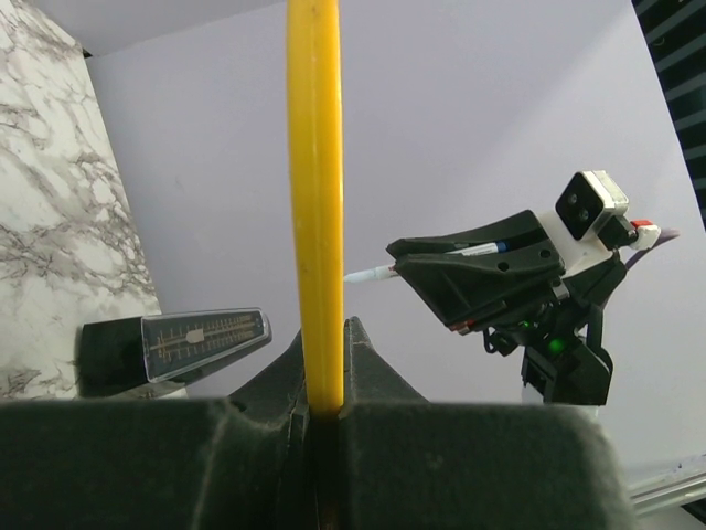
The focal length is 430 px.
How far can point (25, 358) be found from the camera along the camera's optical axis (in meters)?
0.403

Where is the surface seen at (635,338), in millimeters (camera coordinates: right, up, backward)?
(514, -125, -785)

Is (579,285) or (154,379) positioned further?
(154,379)

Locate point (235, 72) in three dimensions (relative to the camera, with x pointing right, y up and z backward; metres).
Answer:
(-0.216, 0.355, -0.771)

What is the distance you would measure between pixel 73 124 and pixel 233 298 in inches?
14.03

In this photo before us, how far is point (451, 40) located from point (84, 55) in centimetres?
65.4

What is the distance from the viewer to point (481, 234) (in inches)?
13.01

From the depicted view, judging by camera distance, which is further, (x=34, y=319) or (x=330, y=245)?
(x=34, y=319)

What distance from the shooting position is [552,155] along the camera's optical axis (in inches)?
30.55

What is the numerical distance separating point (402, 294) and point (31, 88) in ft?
2.005

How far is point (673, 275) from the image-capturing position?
786 mm

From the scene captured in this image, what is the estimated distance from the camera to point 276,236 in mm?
773

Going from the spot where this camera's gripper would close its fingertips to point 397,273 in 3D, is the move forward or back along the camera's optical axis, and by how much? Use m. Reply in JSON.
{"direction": "forward", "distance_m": 0.157}

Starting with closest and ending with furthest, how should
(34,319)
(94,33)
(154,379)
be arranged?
(34,319), (154,379), (94,33)

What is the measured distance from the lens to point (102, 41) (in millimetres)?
734

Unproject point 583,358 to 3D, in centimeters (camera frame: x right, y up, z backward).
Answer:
(21.1, -8.2, -39.8)

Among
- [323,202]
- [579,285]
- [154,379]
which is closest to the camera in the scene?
[323,202]

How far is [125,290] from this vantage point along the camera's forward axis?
0.620 metres

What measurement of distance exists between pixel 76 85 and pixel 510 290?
0.706 meters

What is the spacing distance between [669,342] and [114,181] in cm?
100.9

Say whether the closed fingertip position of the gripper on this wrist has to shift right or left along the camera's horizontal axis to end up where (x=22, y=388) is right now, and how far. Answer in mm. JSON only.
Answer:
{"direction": "left", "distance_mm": 299}

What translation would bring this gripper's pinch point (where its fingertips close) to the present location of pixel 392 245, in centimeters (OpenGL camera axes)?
(3.2, 3.6, -16.0)

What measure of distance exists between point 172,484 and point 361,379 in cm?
6.1

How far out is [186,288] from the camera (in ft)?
2.503

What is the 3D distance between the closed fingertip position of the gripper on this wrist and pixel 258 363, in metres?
0.661

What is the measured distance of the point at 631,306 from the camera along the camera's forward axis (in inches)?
30.84

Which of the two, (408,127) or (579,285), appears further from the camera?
(408,127)
